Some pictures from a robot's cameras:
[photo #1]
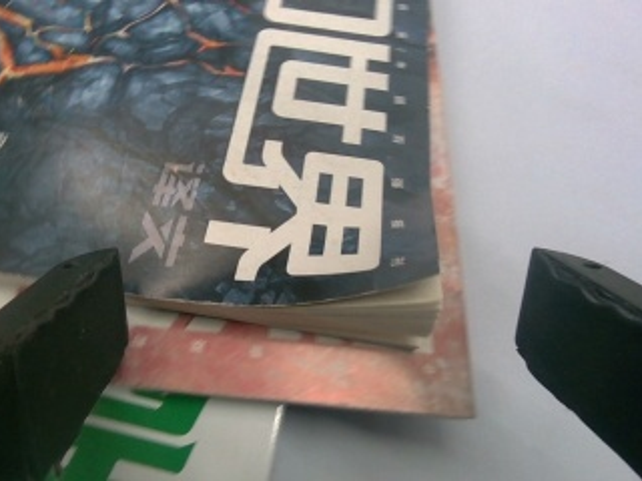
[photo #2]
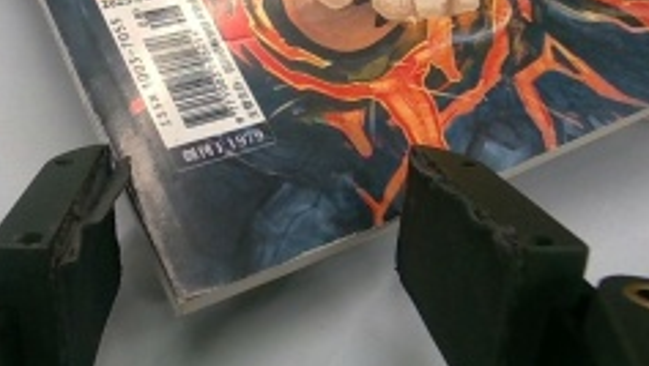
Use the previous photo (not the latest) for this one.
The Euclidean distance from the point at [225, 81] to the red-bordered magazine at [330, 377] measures 8.8 centimetres.
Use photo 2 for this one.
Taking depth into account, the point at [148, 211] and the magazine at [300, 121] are 3.1 centimetres apart.
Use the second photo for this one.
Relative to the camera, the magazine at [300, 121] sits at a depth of 10.6 centimetres.
